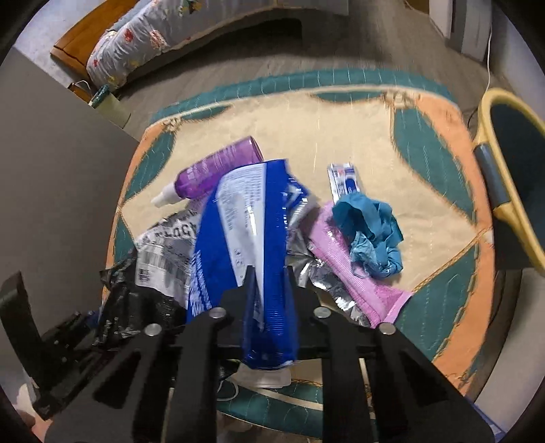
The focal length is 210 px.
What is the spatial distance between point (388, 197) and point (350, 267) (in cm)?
7.9

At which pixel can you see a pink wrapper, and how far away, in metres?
(354, 273), 0.127 metres

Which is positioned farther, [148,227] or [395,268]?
[148,227]

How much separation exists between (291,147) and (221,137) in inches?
3.86

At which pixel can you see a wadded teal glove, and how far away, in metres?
(371, 232), 0.123 metres

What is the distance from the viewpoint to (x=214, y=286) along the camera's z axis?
11.9 centimetres

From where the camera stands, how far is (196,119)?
10.61 inches

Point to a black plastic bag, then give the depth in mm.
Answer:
[136, 300], 101 mm

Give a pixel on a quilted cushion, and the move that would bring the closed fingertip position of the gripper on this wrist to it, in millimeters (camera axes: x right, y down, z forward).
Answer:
(426, 143), offset (153, -115, 24)

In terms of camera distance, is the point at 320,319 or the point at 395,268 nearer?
the point at 320,319

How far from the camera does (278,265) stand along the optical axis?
0.114 metres

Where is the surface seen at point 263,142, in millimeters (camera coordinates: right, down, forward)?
(-8, -90, 223)

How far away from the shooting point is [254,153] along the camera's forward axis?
0.171 meters

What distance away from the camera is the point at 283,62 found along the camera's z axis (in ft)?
1.980

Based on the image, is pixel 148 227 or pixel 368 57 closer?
pixel 148 227

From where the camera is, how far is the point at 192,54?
89.0 centimetres

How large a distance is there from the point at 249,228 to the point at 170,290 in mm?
63

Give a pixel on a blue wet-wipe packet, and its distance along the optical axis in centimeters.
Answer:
(245, 239), 12.3 centimeters

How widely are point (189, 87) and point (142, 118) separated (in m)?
0.323

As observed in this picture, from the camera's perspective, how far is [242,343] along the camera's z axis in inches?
2.47

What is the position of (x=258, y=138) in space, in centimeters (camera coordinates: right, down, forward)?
(-1.3, -9.8, 22.7)

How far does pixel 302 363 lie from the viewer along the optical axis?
0.476 feet

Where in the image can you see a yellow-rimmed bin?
(504, 160)
